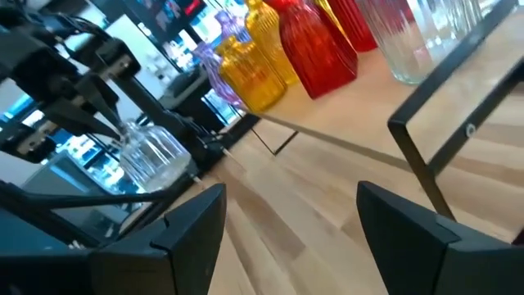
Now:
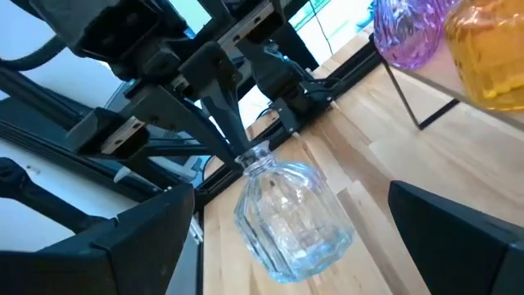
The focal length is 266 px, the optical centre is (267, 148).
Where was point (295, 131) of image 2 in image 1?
[195, 176]
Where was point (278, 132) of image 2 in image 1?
[183, 179]
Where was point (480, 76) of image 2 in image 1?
[242, 93]
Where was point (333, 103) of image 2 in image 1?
[225, 150]
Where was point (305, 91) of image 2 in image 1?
[203, 143]
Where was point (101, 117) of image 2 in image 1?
moved
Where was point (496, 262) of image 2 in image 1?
on the gripper
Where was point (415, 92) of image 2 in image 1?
[275, 133]
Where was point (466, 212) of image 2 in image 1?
on the gripper
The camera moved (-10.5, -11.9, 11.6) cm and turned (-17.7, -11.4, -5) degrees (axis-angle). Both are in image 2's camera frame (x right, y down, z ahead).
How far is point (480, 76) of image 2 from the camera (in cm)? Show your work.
Same point in image 1: (242, 93)
Lens distortion: small
Corrected for the turn = (242, 93) rotated by (17.7, 11.4, 5) degrees = (305, -2)
Disparity in x = 305 − 480 = -175 px
Pixels from centre = 305 − 267 = 38 px
Depth = (focal length × move right − pixels from centre × move ahead) / disparity = (266 × (-10.5) − 38 × 11.6) / (-175) = (-2793 − 440.8) / (-175) = -3233.8 / (-175) = 18.5 cm
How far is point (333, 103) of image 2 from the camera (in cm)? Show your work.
Same point in image 1: (225, 150)
Lens distortion: small
Corrected for the turn = (225, 150) rotated by (17.7, 11.4, 5) degrees = (282, 64)
Disparity in x = 282 − 333 = -51 px
Pixels from centre = 282 − 267 = 15 px
Depth = (focal length × move right − pixels from centre × move ahead) / disparity = (266 × (-10.5) − 15 × 11.6) / (-51) = (-2793 − 174) / (-51) = -2967 / (-51) = 58.2 cm
